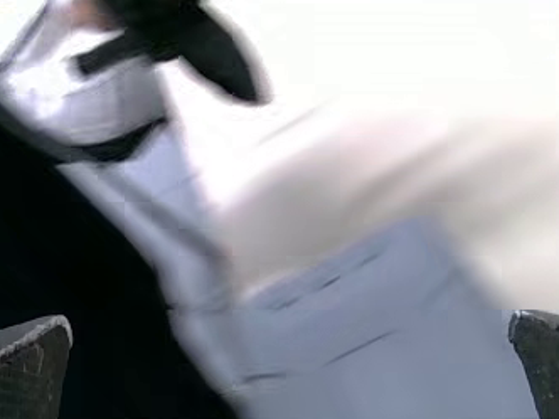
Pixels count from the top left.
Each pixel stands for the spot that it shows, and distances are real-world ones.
(1) Between point (233,184) and point (361,179), how far is it?
Solution: 105 millimetres
(2) What's farther from the viewpoint: point (292,130) or point (460,254)?
Solution: point (292,130)
(3) Seen from the camera, which is farther off, point (386,275) or point (361,179)?
Solution: point (361,179)
(4) Find the distance between point (233,184) and the camera.
Solution: 480 millimetres
(5) What is the distance between the camera and point (453,305)?
Solution: 312 millimetres
(6) distance point (453,305) and point (460,254)
Solution: 32 millimetres
(7) How far does the camera sit from point (27,330)?
Solution: 89 millimetres
(8) how far apart point (27,330) and point (386,275)
Solution: 270 millimetres
